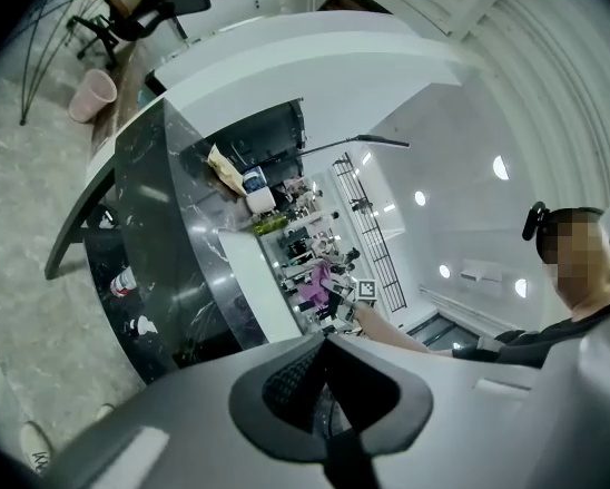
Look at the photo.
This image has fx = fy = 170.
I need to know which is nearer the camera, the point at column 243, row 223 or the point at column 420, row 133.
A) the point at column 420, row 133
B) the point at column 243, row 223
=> B
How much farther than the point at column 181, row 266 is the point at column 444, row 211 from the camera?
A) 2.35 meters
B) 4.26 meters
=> B
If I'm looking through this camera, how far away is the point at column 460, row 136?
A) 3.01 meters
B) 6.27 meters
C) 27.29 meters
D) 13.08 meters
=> A
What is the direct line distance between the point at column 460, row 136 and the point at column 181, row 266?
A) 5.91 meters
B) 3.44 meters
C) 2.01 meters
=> A
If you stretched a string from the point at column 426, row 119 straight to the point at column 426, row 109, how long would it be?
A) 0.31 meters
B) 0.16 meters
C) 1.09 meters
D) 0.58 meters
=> A
